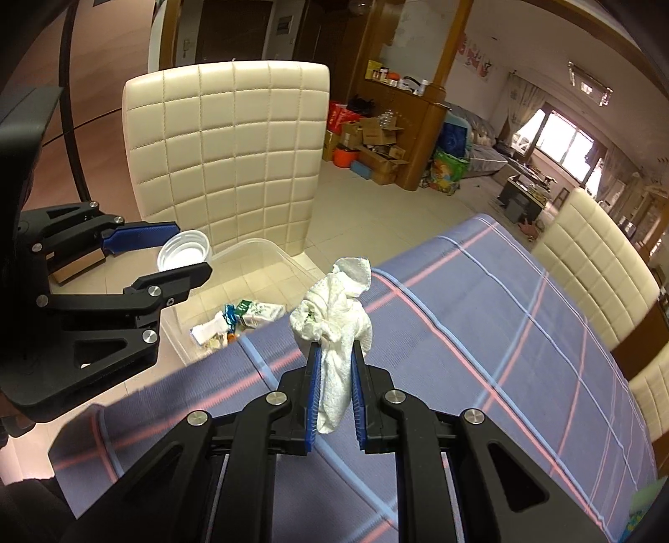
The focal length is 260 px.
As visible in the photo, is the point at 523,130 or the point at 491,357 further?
the point at 523,130

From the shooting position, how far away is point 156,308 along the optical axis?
0.10m

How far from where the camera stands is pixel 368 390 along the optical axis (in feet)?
0.26

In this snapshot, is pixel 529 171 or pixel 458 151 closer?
pixel 458 151

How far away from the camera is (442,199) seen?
226.6cm

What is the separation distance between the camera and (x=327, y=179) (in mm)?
1990

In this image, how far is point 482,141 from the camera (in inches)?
140.43

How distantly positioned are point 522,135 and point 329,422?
20.546 feet

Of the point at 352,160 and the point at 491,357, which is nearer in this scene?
the point at 491,357

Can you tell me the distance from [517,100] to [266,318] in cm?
621.0

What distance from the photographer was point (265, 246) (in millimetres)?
494

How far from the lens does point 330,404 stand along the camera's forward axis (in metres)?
0.10

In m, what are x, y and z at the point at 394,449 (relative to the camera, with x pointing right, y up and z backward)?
(0.018, -0.049, -0.063)

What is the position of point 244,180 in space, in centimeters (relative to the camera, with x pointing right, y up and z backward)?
(-17.4, 20.1, -44.9)

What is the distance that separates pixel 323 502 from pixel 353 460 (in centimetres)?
4.1

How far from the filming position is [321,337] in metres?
0.12

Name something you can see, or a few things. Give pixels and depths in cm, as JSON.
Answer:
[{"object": "lid", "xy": [184, 251], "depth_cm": 15.7}, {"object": "crumpled white tissue", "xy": [335, 318], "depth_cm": 12.1}, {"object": "bin", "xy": [259, 249], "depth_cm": 49.9}]

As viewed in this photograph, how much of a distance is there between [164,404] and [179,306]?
0.44 m
